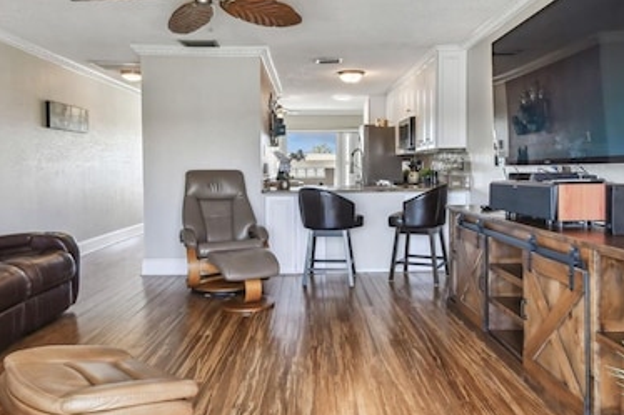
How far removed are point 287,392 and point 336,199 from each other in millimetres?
2110

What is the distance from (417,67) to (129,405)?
5.22 meters

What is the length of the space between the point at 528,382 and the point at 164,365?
1984mm

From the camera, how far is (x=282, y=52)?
5.18 m

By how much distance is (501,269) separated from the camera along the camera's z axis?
2.91 metres

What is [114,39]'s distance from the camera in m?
4.59

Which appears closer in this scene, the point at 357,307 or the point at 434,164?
the point at 357,307

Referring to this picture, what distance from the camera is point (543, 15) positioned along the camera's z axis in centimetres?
262

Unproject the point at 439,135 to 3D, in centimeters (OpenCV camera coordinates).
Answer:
(137, -79, 495)

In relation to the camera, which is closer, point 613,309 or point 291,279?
point 613,309

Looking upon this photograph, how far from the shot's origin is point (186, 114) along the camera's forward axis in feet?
16.5

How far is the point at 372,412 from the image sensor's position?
7.39 ft

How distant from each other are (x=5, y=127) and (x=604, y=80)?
16.8ft

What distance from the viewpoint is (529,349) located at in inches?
96.5

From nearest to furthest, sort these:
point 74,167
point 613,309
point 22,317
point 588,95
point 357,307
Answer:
1. point 613,309
2. point 588,95
3. point 22,317
4. point 357,307
5. point 74,167

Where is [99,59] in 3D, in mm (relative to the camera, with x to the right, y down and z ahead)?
(-2525, -1778, 5431)

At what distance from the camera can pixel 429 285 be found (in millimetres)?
4455

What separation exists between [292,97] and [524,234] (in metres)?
6.80

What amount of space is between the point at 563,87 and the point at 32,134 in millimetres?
5182

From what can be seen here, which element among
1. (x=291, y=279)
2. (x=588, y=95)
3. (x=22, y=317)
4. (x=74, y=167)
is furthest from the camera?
(x=74, y=167)

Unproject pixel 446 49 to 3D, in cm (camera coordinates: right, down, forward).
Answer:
(145, -172, 487)

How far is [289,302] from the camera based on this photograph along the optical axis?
400 centimetres

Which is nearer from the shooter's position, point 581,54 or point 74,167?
point 581,54
